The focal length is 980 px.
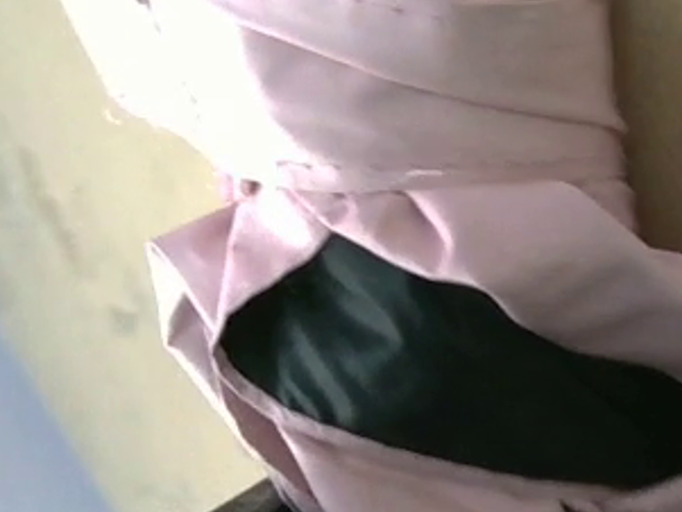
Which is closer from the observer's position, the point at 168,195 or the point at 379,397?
the point at 379,397

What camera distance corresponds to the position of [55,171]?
45.0cm

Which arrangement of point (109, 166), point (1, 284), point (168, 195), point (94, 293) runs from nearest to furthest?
point (168, 195) → point (109, 166) → point (94, 293) → point (1, 284)

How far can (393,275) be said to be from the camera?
11.8 cm

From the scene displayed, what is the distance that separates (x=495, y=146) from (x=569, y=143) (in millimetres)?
12

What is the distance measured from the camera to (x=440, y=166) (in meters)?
0.115

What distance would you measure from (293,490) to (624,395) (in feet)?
0.147

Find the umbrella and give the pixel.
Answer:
(476, 227)

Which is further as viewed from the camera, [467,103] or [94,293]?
[94,293]

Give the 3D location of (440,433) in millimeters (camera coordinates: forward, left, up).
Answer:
(115, -12, -21)

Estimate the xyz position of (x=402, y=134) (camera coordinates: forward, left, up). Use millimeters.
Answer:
(114, -7, 14)

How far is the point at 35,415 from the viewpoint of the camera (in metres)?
0.723

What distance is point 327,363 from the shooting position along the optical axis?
0.399 feet

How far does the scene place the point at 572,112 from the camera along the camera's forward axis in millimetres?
120

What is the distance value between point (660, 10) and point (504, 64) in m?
0.026

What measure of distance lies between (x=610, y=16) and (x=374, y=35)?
0.039 metres

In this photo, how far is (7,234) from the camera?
0.618 metres

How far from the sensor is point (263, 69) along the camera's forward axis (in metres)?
0.113
